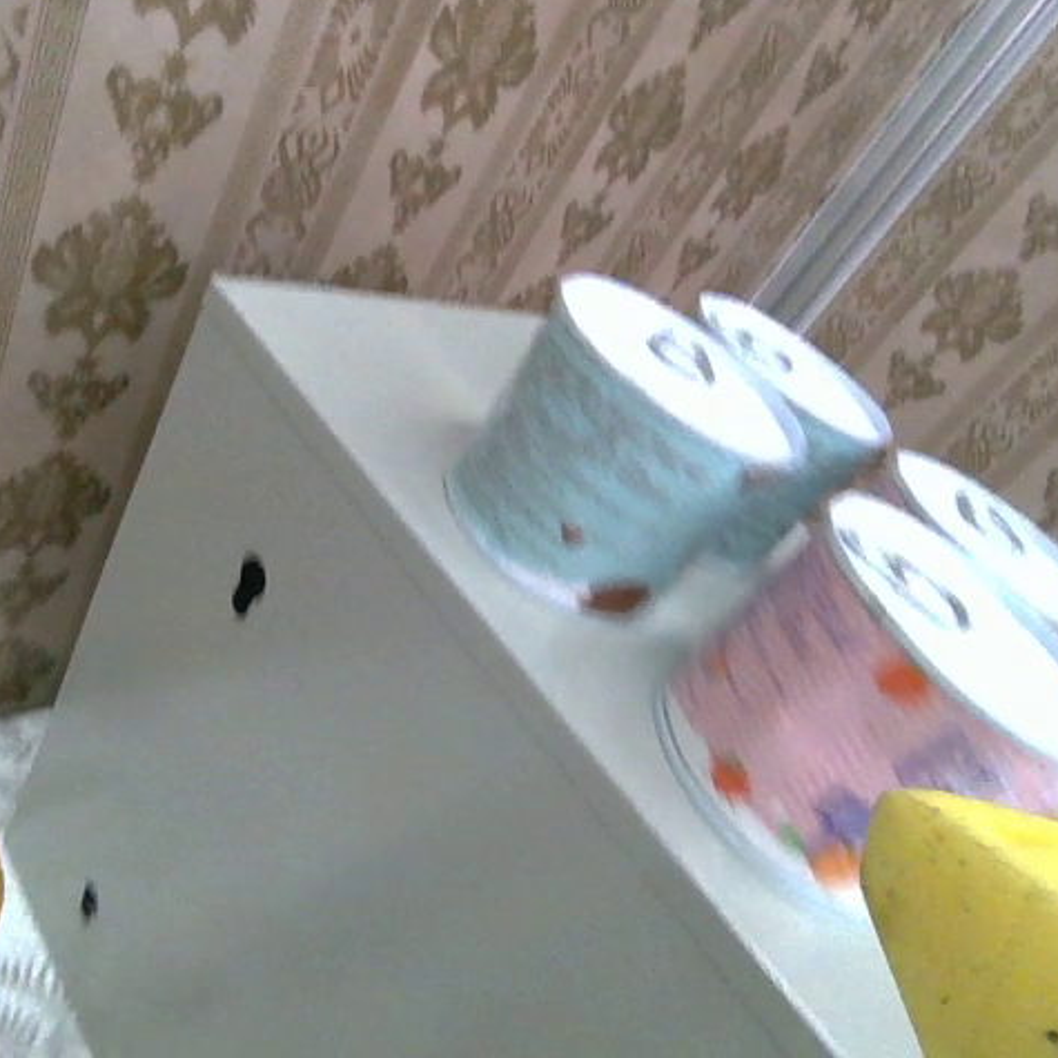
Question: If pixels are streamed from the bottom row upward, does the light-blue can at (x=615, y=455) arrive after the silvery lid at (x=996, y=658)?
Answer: yes

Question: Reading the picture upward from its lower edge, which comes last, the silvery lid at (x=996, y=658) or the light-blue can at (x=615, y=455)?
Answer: the light-blue can

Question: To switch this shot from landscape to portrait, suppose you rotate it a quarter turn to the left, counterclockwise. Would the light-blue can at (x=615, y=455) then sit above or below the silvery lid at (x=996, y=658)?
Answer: below

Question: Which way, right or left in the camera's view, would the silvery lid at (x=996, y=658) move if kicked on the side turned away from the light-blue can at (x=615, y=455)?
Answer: left

